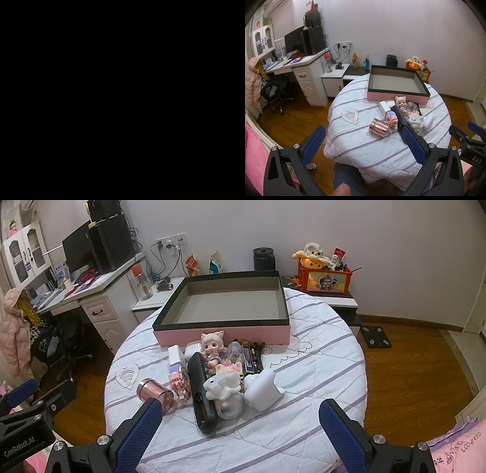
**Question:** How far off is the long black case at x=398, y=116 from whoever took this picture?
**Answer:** About 30 centimeters from the camera.

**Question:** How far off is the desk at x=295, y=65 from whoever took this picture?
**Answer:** About 82 centimeters from the camera.

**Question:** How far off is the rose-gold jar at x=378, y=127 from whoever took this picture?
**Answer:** About 26 centimeters from the camera.

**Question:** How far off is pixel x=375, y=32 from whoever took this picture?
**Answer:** About 97 centimeters from the camera.

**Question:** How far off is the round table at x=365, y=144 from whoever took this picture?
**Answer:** About 26 centimeters from the camera.

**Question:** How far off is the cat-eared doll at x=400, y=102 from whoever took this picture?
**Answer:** About 33 centimeters from the camera.

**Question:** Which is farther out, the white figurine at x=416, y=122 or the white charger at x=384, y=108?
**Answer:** the white charger

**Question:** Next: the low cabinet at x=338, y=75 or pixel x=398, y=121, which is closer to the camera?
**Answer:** Closer: pixel x=398, y=121

